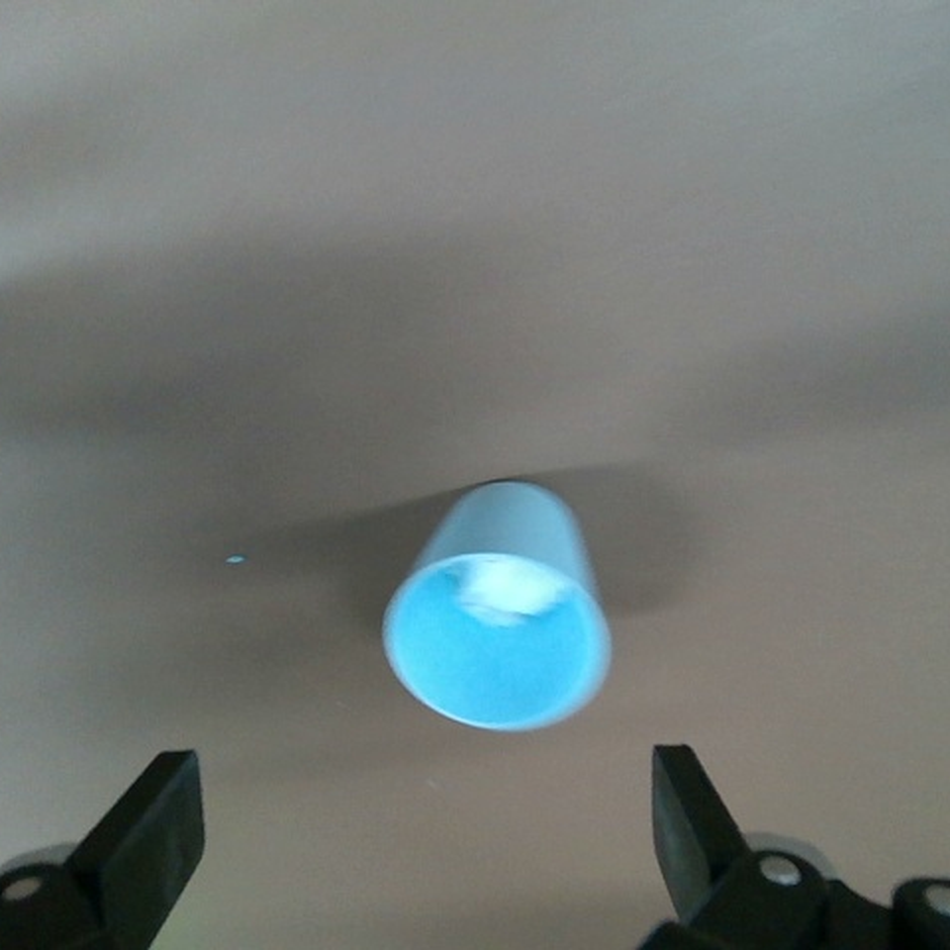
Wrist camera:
(1) How far are the pincers' tips from the cup at (497, 632)? A rough figure will do.
Solution: 15 centimetres.
